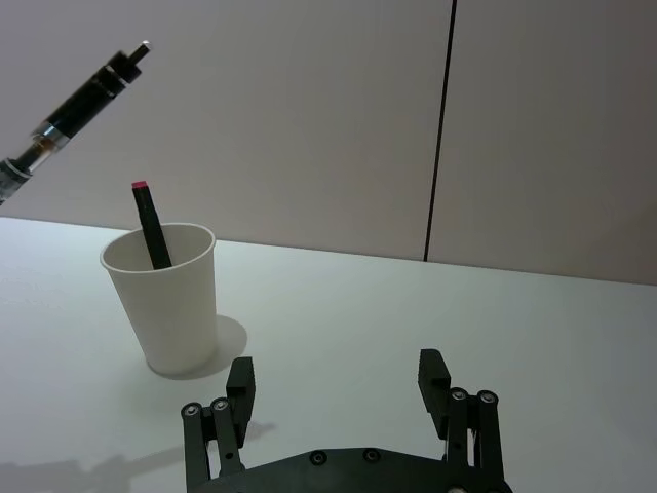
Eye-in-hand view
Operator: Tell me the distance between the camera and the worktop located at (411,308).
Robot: ~0.439 m
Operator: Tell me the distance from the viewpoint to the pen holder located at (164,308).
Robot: ~0.313 m
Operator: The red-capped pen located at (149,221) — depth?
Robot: ~0.346 m
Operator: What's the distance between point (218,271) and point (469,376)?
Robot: ~0.318 m
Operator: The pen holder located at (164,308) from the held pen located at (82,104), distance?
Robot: ~0.179 m
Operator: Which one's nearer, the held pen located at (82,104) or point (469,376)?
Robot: the held pen located at (82,104)
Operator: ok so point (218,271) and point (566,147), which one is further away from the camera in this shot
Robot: point (218,271)
